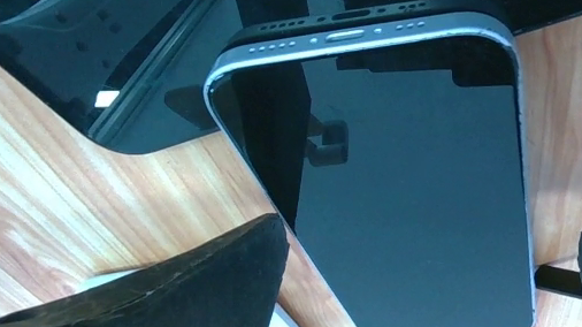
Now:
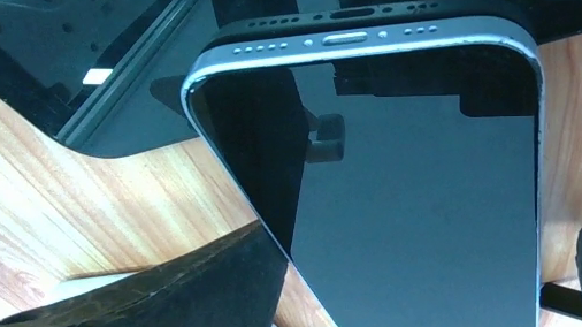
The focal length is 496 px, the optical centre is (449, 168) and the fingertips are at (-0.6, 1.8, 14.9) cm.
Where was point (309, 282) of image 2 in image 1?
[321, 270]
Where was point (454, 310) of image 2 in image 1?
[455, 290]
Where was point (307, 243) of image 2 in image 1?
[317, 228]
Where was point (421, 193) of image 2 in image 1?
[418, 174]
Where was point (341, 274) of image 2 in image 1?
[349, 260]
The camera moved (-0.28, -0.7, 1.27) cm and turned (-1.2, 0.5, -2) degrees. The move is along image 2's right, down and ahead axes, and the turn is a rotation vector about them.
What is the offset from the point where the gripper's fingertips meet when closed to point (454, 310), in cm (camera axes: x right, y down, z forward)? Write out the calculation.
In image 1: (455, 290)
Lens distortion: small
Without the rotation = (455, 290) rotated by (1.2, -0.5, 2) degrees = (447, 279)
Disparity in y = 279 - 310 = -31 px
Pixels from centre = 279 - 168 = 111 px
Depth = (focal length * move down - pixels from centre * move ahead) / disparity = (496 * (-0.7) - 111 * 1.27) / (-31) = (-347.2 - 140.97) / (-31) = -488.17 / (-31) = 15.7 cm
Right of the camera = (x - centre x) * depth / focal length = (454 - 449) * 15.7 / 496 = 0.2 cm
Down from the camera = (y - centre y) * depth / focal length = (310 - 168) * 15.7 / 496 = 4.5 cm
From the fingertips = (right, down, depth) - fingertips = (0.2, 4.5, 15.7) - (-0.6, 1.8, 14.9) = (0.8, 2.7, 0.8) cm
Would the fingertips close on that exact spot? no
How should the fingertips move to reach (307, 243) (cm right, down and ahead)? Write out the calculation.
In image 1: (317, 228)
Lens distortion: small
Without the rotation = (317, 228) rotated by (1.2, -0.5, 2) degrees = (311, 213)
Disparity in y = 213 - 243 = -30 px
Pixels from centre = 213 - 168 = 45 px
Depth = (focal length * move down - pixels from centre * move ahead) / disparity = (496 * (-0.7) - 45 * 1.27) / (-30) = (-347.2 - 57.15) / (-30) = -404.35 / (-30) = 13.5 cm
Right of the camera = (x - centre x) * depth / focal length = (307 - 449) * 13.5 / 496 = -3.9 cm
Down from the camera = (y - centre y) * depth / focal length = (243 - 168) * 13.5 / 496 = 2.0 cm
From the fingertips = (right, down, depth) - fingertips = (-3.9, 2.0, 13.5) - (-0.6, 1.8, 14.9) = (-3.3, 0.2, -1.4) cm
Would the fingertips close on that exact spot? maybe
